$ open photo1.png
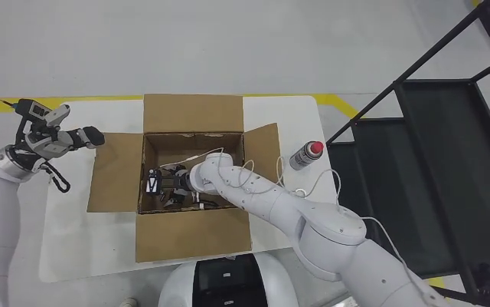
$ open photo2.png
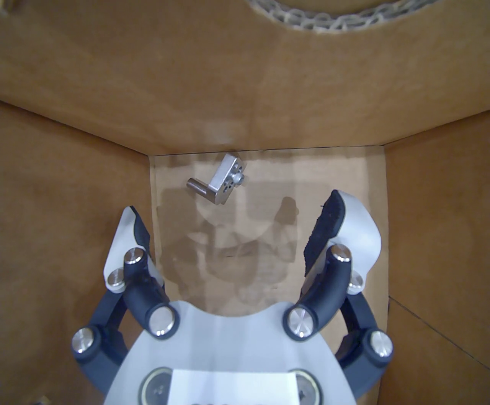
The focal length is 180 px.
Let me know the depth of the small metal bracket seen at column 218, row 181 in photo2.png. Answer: About 14.2 centimetres.
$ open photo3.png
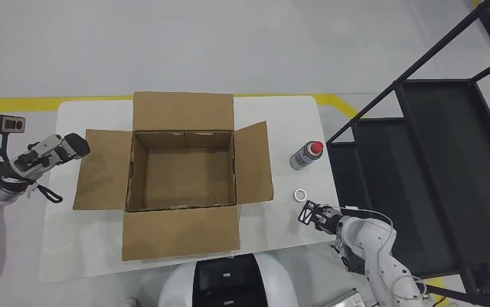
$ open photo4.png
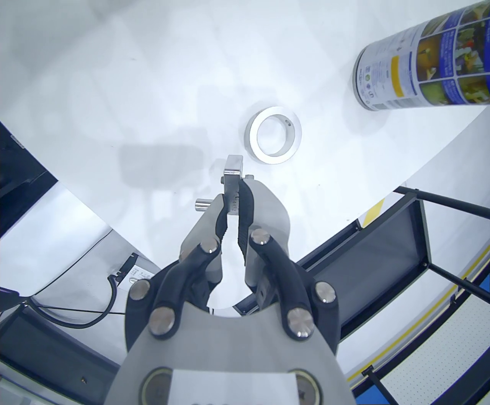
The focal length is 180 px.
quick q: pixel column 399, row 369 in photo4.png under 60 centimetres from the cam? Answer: No.
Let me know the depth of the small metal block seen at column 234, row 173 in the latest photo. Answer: About 11.8 centimetres.
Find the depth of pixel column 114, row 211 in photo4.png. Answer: About 16.8 centimetres.
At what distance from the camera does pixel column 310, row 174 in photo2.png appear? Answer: About 16.0 centimetres.
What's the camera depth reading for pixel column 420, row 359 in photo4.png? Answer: About 149.6 centimetres.
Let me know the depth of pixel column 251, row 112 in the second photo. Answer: About 8.4 centimetres.
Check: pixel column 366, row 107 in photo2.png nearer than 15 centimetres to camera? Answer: Yes.
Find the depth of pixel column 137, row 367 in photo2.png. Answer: About 4.8 centimetres.
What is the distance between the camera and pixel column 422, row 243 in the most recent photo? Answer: About 61.9 centimetres.
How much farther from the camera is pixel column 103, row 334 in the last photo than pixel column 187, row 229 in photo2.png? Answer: 64.7 centimetres.
